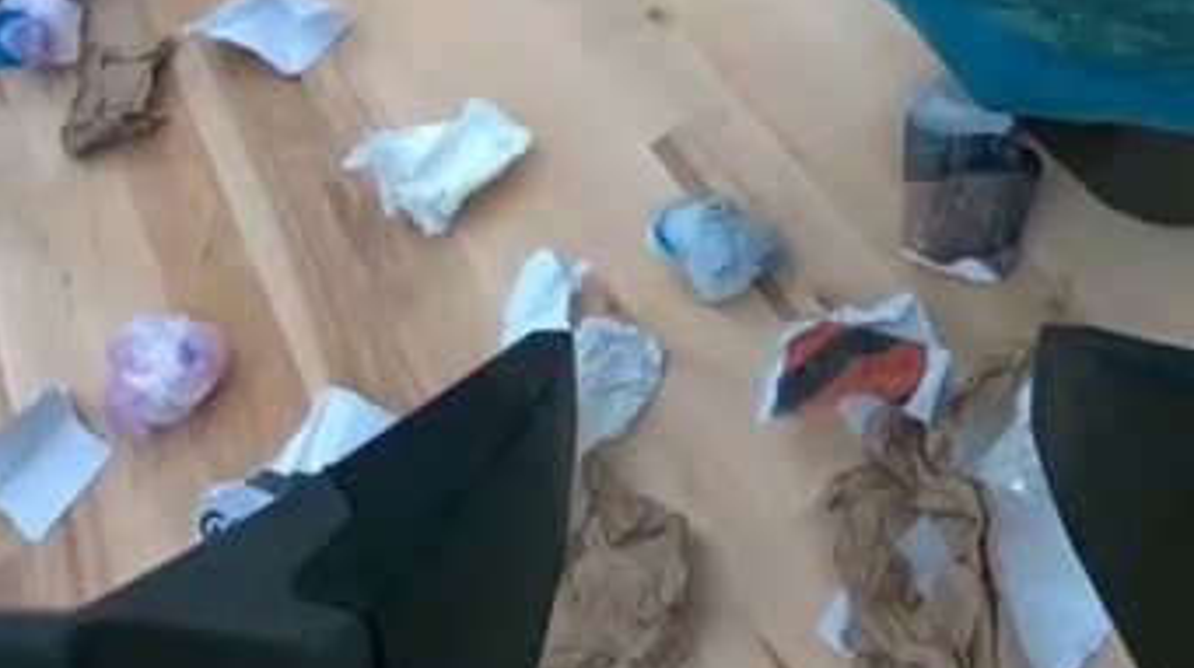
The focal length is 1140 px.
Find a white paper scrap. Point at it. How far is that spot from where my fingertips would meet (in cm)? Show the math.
Where the fingertips would meet: at (807, 372), depth ≈ 10.9 cm
White paper scrap: at (36, 463), depth ≈ 49.4 cm
Ahead = object depth − fingertip depth = 49.4 − 10.9 = 38.5 cm
Right of the fingertips ≈ -30.1 cm
Down from the fingertips ≈ 10.6 cm
Distance = √(ahead² + right² + down²) = √(38.5² + (-30.1)² + 10.6²) = 50.0 cm
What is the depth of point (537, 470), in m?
0.09
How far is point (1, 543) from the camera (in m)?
0.49
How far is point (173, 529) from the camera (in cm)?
46.6
